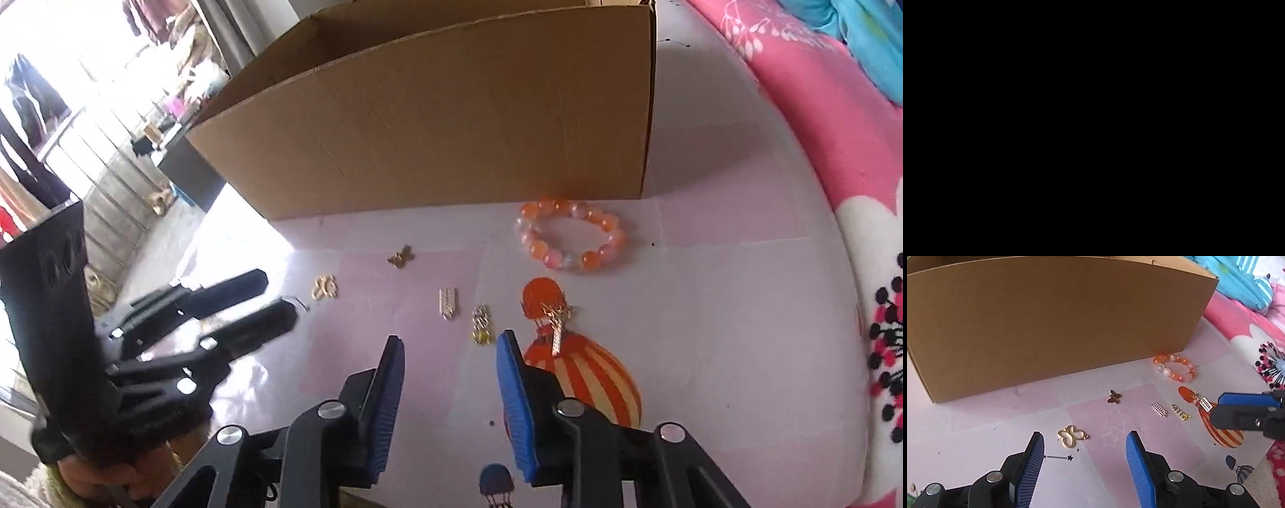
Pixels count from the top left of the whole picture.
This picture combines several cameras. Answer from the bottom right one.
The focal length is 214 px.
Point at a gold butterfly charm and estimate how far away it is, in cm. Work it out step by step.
Location: (1072, 436)
Opposite edges: (1060, 443), (1080, 429)
Size in pixels = √((1080 - 1060)² + (443 - 429)²) = 24 px
Actual size ≈ 1.8 cm
Depth = focal length · actual size / size in pixels = 214 · 1.8 / 24 = 16.1 cm
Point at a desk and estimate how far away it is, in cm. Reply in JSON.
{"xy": [986, 435], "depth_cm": 14.3}
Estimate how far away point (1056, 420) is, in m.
0.16
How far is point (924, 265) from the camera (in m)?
0.13
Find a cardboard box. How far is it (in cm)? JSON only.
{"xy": [1049, 316], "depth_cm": 14.0}
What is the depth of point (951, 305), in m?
0.10
